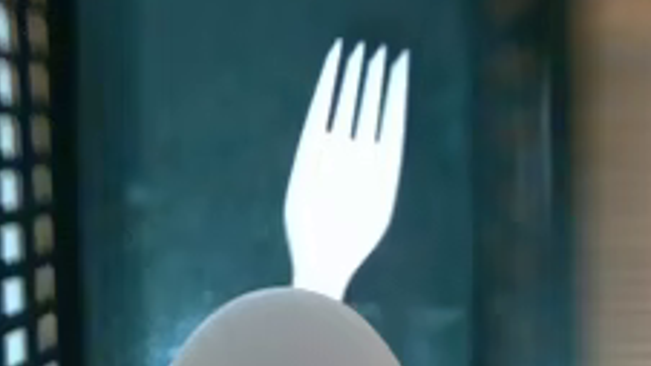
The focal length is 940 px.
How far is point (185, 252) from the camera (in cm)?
24.7
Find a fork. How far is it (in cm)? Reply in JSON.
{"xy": [349, 157], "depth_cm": 23.7}
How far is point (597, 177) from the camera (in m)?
0.231
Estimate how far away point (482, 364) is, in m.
0.237
